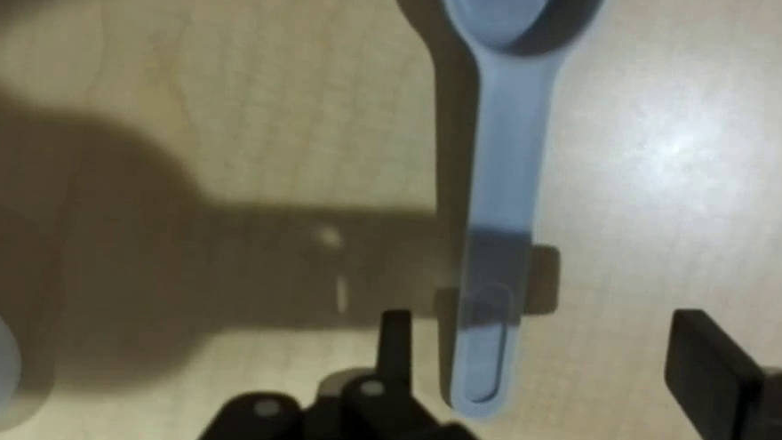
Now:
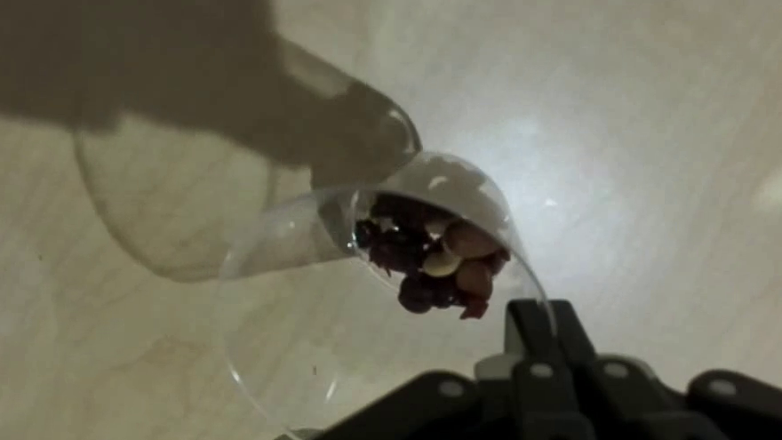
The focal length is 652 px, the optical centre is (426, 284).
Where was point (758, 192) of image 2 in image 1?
out of view
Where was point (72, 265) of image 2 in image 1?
out of view
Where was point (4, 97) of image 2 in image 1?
out of view
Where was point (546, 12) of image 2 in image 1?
out of view
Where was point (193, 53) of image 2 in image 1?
out of view
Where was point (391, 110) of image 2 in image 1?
out of view
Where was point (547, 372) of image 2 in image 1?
on the gripper
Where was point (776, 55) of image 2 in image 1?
out of view
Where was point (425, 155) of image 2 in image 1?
out of view
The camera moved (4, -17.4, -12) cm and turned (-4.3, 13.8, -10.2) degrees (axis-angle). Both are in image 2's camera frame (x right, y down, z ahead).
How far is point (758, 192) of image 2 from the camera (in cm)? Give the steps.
Match in image 1: out of view, so can't triangulate
Depth ≈ 28.7 cm
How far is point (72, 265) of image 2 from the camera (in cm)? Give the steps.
Match in image 1: out of view, so can't triangulate
Depth ≈ 21.5 cm
